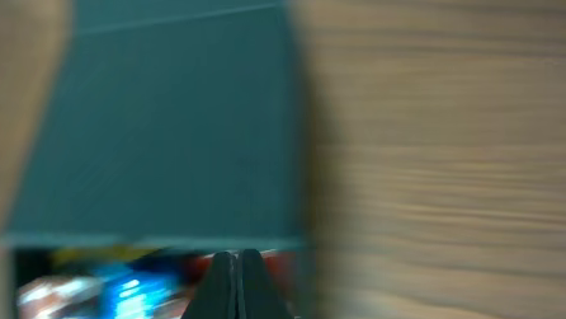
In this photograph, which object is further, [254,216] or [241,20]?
[241,20]

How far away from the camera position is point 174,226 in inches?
9.66

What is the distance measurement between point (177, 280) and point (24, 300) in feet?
0.38

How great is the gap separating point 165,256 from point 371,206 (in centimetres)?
14.9

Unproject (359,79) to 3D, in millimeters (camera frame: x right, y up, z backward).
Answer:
(55, 58, -305)

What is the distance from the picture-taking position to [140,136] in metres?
0.28

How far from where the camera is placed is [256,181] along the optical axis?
252 millimetres

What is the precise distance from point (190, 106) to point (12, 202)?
0.14 meters

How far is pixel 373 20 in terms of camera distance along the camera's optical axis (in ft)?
0.99

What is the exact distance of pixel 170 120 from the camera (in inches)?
10.98

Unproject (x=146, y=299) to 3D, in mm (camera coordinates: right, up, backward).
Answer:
(-80, -82, -238)

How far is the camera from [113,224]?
251 millimetres

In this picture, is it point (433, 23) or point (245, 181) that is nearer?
point (245, 181)

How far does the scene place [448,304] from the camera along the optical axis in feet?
0.99

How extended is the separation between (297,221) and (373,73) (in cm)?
12.9

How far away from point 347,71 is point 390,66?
0.098 ft

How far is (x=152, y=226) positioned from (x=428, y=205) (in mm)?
187

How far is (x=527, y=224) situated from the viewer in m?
0.29

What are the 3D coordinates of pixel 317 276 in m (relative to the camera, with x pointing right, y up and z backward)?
(0.024, -0.085, -0.313)

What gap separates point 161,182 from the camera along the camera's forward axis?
0.850 feet
